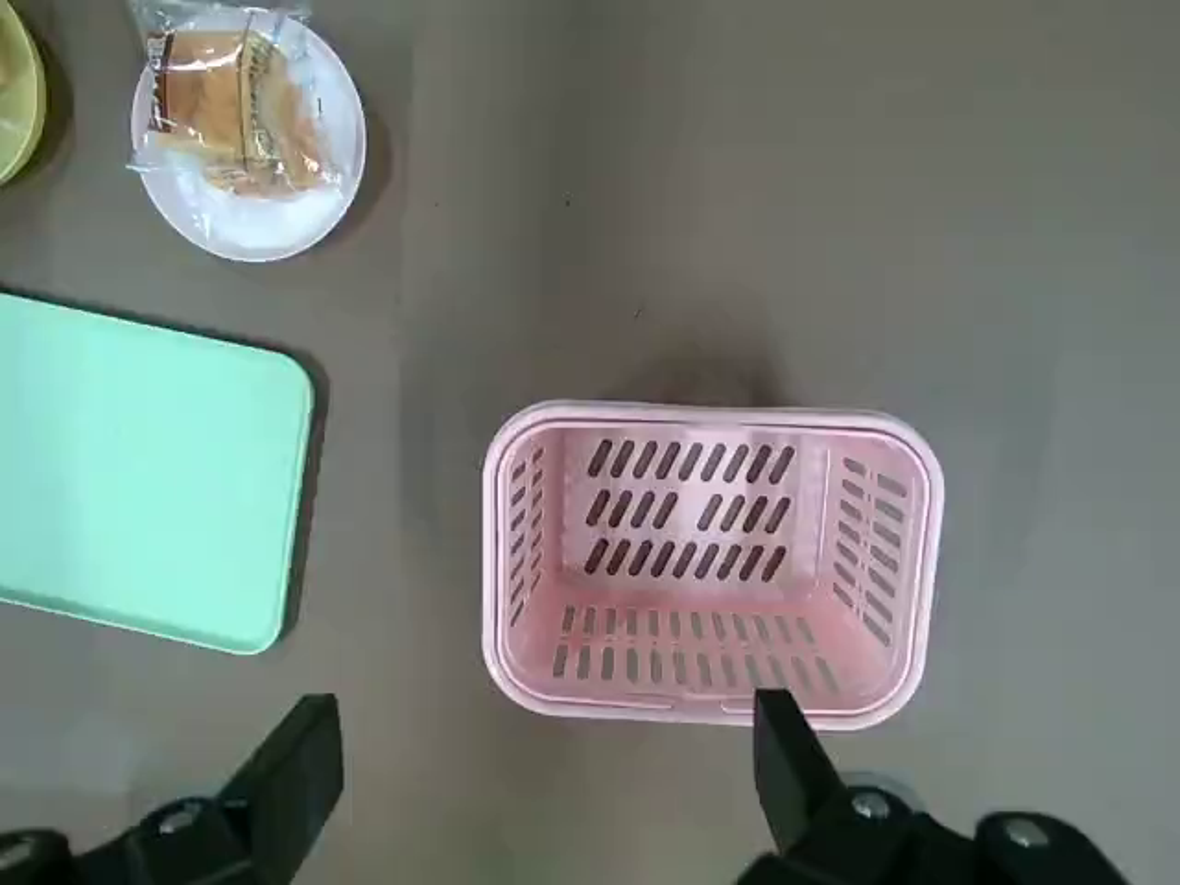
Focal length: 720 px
### Trimming one side off the image so that the white plate at x=240, y=229 stays in, which side goes, the right or left?
right

### Pushing the white plate at x=240, y=229 rightward: does that bring it nearer the image centre?
yes

